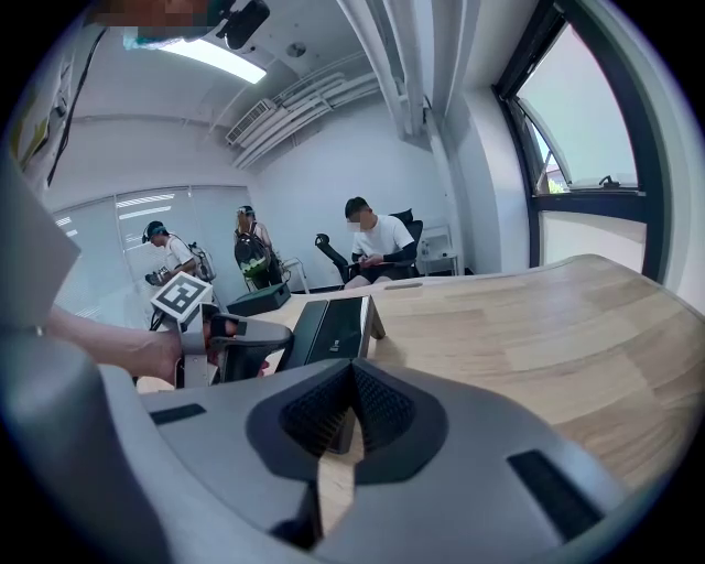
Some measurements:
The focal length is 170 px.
**Question:** Tell me if the spot at pixel x=300, y=329 is farther away than the spot at x=208, y=239. True or false?
**Answer:** False

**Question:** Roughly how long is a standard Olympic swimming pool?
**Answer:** 50 metres

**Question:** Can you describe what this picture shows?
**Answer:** A fisheye view past a grey gripper shows a wooden table with dark objects on it, and people in a white room with a window behind.

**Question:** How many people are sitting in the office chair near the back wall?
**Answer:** Just one

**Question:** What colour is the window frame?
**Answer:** Black

